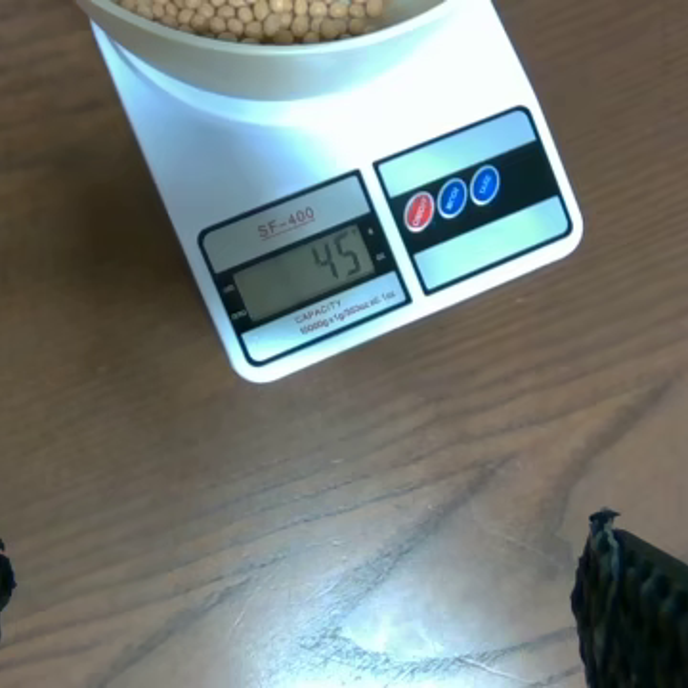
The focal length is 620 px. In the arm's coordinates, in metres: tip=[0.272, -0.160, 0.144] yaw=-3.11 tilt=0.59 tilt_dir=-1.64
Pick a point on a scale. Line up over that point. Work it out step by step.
Scale: pixel (373, 199)
Spot straight below the gripper: (264, 481)
Error right in the picture ≈ 0.038 m
Error up in the picture ≈ 0.108 m
Picture right, in the arm's axes = (cos(yaw), sin(yaw)) = (cos(-3.11), sin(-3.11)) = (-1.000, -0.032)
Picture up, in the arm's axes = (-sin(yaw), cos(yaw)) = (0.032, -1.000)
Move = error right × picture right + error up × picture up = 0.038 × (-1.000, -0.032) + 0.108 × (0.032, -1.000) = (-0.035, -0.109) m
New position = tip + move = (0.272, -0.160) + (-0.035, -0.109) = (0.237, -0.269) m
Length of the move = √((-0.035)² + (-0.109)²) = 0.114 m
Lined up before moving (within 0.02 m)? 0.114 ≥ 0.02, so no
